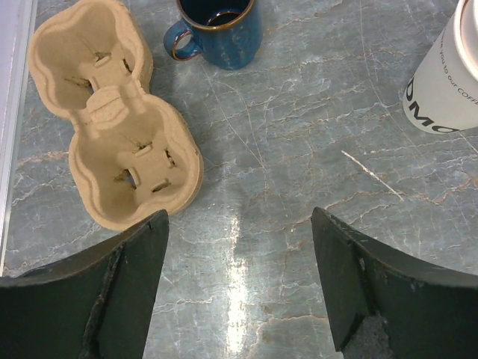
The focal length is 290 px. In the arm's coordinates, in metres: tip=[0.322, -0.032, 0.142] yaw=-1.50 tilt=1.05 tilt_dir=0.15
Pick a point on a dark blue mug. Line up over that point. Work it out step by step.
Dark blue mug: at (225, 29)
Going straight down, the gripper lands at: (261, 222)
Error right in the image ≈ -0.018 m
Error up in the image ≈ 0.143 m
Image right, in the arm's axes = (cos(yaw), sin(yaw)) = (cos(-1.50), sin(-1.50)) = (0.071, -0.997)
Image up, in the arm's axes = (-sin(yaw), cos(yaw)) = (0.997, 0.071)
Move = error right · image right + error up · image up = -0.018 · (0.071, -0.997) + 0.143 · (0.997, 0.071) = (0.141, 0.028) m
New position = tip + move = (0.322, -0.032) + (0.141, 0.028) = (0.463, -0.004) m
Distance to move = √(0.141² + 0.028²) = 0.144 m
Lined up to begin with (within 0.02 m)? 0.144 ≥ 0.02, so no
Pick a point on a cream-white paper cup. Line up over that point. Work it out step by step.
Cream-white paper cup: at (441, 96)
Going straight down, the gripper lands at: (261, 222)
Error right in the image ≈ 0.132 m
Error up in the image ≈ 0.083 m
Image right, in the arm's axes = (cos(yaw), sin(yaw)) = (cos(-1.50), sin(-1.50)) = (0.071, -0.997)
Image up, in the arm's axes = (-sin(yaw), cos(yaw)) = (0.997, 0.071)
Move = error right · image right + error up · image up = 0.132 · (0.071, -0.997) + 0.083 · (0.997, 0.071) = (0.092, -0.126) m
New position = tip + move = (0.322, -0.032) + (0.092, -0.126) = (0.414, -0.158) m
Distance to move = √(0.092² + (-0.126)²) = 0.156 m
Lined up to begin with (within 0.02 m)? 0.156 ≥ 0.02, so no
